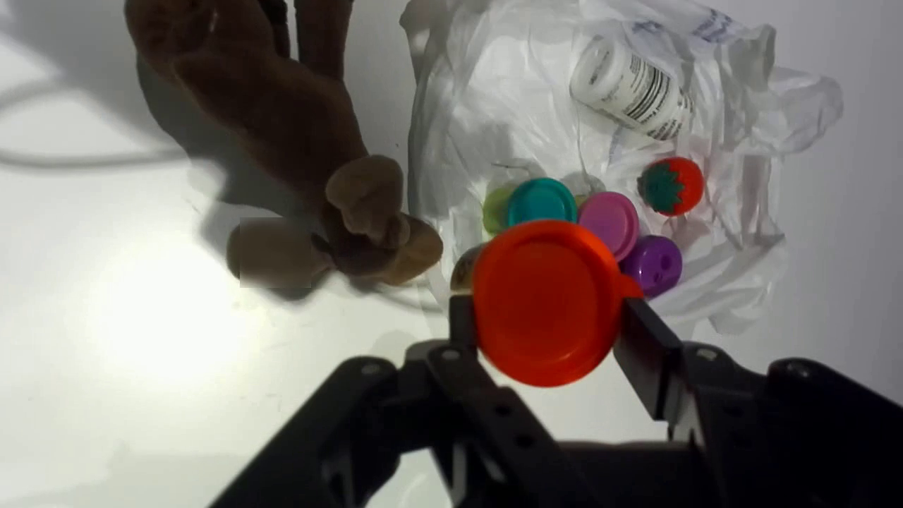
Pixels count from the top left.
> Which is the more faraway one, the red-lidded Play-Doh tub or the white bottle? Answer in a sentence.
I'd go with the white bottle.
> how long the white bottle is? Give it in millimetres. Tell me briefly.
Roughly 87 millimeters.
